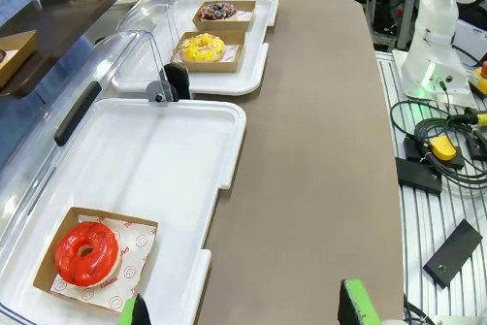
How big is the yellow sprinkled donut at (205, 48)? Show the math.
Actual span ≈ 8.8 cm
Opposite edges: (181, 47), (223, 47)
Span in pixels = 223 - 181 = 42 px
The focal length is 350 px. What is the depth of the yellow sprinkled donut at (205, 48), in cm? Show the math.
Distance = focal length * actual span / span in pixels = 350 * 8.8 / 42 = 73.3 cm
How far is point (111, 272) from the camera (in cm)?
42.5
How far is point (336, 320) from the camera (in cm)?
38.3
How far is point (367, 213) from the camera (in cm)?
46.4
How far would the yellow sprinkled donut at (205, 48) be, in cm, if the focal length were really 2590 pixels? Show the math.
Distance = focal length * actual span / span in pixels = 2590 * 8.8 / 42 = 542.7 cm
